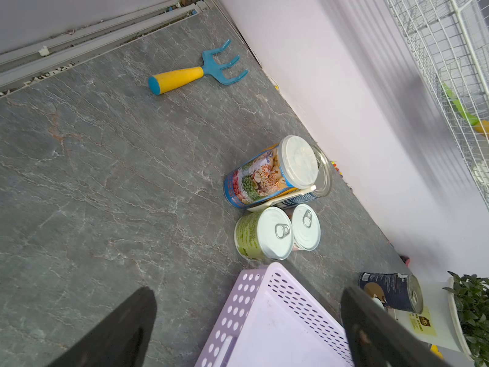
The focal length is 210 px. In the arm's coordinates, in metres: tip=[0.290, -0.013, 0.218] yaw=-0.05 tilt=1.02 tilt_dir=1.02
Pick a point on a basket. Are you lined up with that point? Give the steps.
Basket: pixel (266, 317)
Going straight down, the gripper lands at: (139, 279)
Gap right in the picture: about 0.198 m
Gap up in the picture: about -0.058 m
Picture right, in the arm's axes = (cos(yaw), sin(yaw)) = (cos(-0.05), sin(-0.05)) = (0.999, -0.050)
Picture up, in the arm's axes = (-sin(yaw), cos(yaw)) = (0.050, 0.999)
Move = gap right * picture right + gap up * picture up = 0.198 * (0.999, -0.050) + (-0.058) * (0.050, 0.999) = (0.195, -0.068) m
Goal = tip + move = (0.290, -0.013) + (0.195, -0.068) = (0.485, -0.081) m
Length of the move = sqrt(0.195^2 + (-0.068)^2) = 0.207 m
Lined up (within 0.02 m)? 0.207 >= 0.02, so no
